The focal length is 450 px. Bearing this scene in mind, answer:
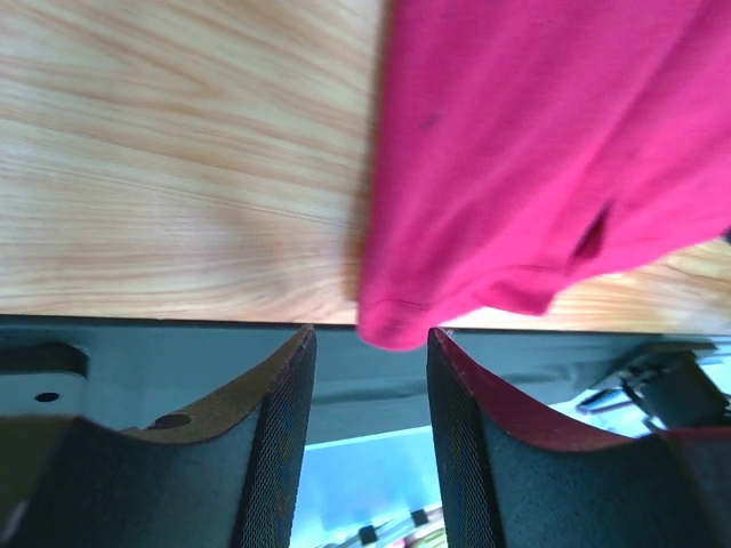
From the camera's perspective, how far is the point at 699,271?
300 millimetres

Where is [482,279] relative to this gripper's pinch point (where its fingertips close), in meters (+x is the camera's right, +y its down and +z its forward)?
(0.045, -0.020, 0.032)

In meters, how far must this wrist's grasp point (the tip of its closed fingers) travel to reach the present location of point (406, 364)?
0.094

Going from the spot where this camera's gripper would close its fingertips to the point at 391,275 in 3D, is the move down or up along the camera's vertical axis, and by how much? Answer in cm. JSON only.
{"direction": "up", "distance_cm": 2.1}

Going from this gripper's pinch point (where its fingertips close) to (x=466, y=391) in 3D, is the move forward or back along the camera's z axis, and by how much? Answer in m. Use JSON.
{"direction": "back", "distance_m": 0.058}

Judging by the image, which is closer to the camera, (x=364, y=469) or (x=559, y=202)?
(x=559, y=202)

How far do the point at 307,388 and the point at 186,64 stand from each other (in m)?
0.087

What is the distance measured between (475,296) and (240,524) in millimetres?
140

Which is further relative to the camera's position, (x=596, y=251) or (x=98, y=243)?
(x=596, y=251)

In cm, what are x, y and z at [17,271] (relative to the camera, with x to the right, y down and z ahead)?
(-8.9, -0.2, 11.0)

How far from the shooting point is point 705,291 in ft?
1.121

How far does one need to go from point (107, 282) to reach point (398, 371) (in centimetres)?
15.3

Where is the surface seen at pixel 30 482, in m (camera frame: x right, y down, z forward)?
(-0.024, 0.014, 0.031)

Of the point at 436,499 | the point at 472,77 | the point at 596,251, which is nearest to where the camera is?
the point at 472,77

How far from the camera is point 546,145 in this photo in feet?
0.445

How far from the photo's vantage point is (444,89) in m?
0.110

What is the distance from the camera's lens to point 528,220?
6.35 inches

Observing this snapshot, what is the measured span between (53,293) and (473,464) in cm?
11.6

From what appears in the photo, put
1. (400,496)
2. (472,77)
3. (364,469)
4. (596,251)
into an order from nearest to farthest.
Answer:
(472,77), (596,251), (364,469), (400,496)

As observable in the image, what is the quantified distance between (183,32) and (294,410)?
8.4 centimetres

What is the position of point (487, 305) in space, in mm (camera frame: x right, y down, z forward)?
(49, 12, 193)

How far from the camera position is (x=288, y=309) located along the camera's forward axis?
165 mm

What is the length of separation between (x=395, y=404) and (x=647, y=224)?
0.169m

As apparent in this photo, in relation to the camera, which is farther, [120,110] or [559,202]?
[559,202]

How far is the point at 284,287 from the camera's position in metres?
0.154

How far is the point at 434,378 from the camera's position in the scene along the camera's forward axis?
128 millimetres

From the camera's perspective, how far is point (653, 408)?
0.446 m
